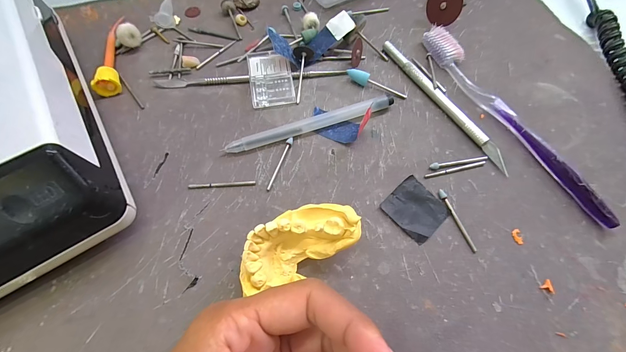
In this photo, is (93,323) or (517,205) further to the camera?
(517,205)

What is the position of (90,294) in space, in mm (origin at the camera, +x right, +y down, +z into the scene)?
(-125, 67, 164)

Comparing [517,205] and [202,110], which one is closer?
[517,205]

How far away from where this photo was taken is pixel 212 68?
0.236 metres

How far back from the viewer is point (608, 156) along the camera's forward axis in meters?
0.196

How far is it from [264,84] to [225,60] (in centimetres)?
5.2

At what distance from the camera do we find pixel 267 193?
0.188 metres

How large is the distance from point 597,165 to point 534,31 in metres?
0.135

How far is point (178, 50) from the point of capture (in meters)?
0.240

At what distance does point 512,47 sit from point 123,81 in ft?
1.064

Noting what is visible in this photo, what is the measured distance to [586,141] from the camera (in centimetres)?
20.2

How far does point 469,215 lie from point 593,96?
0.153 meters

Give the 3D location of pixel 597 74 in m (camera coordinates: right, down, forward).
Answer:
(0.231, -0.082, 0.226)

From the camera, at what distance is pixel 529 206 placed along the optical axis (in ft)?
0.598

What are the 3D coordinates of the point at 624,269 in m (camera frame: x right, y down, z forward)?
(0.185, 0.056, 0.165)

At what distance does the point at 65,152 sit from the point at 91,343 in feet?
0.331

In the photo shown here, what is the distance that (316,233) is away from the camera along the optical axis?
16.1cm

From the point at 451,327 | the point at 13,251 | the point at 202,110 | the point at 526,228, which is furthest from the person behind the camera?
the point at 202,110

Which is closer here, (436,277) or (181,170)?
(436,277)

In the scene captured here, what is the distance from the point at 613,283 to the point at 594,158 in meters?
0.086

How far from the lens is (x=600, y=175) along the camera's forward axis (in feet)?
0.627

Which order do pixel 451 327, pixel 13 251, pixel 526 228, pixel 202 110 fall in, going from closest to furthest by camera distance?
pixel 13 251, pixel 451 327, pixel 526 228, pixel 202 110

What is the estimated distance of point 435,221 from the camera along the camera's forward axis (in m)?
0.179
